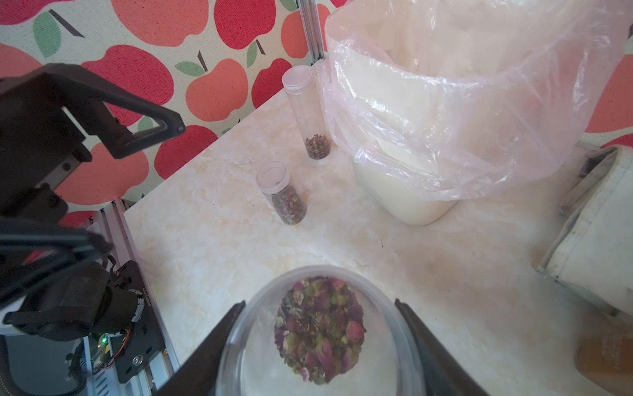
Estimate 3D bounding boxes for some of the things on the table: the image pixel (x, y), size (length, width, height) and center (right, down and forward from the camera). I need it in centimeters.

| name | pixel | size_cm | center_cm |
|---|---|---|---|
| small clear spice vial | [273, 179] | [5.5, 5.0, 11.6] | [-5.5, 0.2, 39.6] |

